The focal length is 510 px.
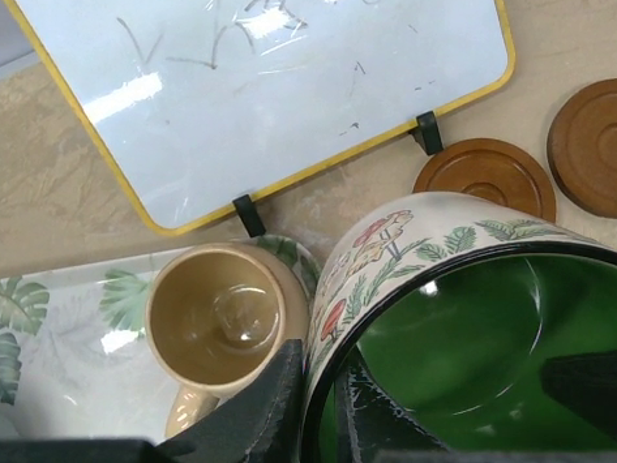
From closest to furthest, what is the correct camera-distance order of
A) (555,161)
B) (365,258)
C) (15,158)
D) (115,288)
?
(365,258) < (555,161) < (115,288) < (15,158)

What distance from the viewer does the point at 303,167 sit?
1.244 ft

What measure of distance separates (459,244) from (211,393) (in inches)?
9.00

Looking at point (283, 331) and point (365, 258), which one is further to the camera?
point (283, 331)

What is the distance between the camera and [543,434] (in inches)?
5.87

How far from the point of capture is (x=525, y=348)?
17.3 cm

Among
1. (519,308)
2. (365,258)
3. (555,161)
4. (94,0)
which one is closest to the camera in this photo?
(365,258)

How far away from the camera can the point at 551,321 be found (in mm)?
166

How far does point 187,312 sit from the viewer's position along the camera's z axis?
344mm

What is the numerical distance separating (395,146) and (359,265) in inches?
11.05

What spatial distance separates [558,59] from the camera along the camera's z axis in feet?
1.32

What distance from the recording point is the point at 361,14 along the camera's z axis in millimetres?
351

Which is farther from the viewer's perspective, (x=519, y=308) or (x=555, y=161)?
(x=555, y=161)

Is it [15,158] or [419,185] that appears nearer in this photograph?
[419,185]

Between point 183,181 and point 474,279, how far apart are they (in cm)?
24.9

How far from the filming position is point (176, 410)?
306 mm

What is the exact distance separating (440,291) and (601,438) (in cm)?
7.0

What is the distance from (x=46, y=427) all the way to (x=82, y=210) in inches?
6.69

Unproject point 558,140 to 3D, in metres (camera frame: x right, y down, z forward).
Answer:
(0.193, -0.071, 0.380)

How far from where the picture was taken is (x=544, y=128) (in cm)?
39.3

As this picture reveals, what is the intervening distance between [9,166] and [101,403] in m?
0.21

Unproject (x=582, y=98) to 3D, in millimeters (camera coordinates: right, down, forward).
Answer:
(213, -104, 384)

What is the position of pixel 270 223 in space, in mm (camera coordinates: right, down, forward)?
(-29, -6, 405)
